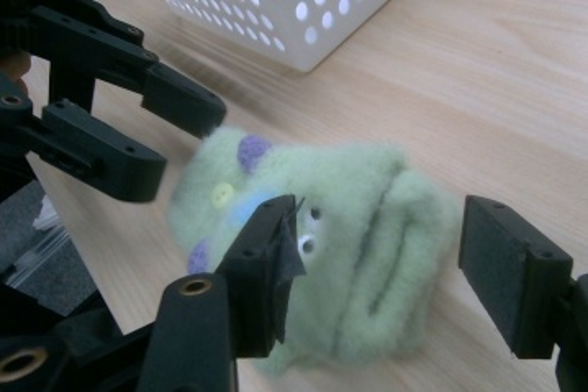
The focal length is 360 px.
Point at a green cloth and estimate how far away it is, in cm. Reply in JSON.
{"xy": [379, 220], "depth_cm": 12.5}
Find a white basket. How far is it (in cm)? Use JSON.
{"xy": [292, 30], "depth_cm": 20.3}
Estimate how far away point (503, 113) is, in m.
0.174
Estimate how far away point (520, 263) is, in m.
0.073
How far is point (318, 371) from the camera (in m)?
0.136
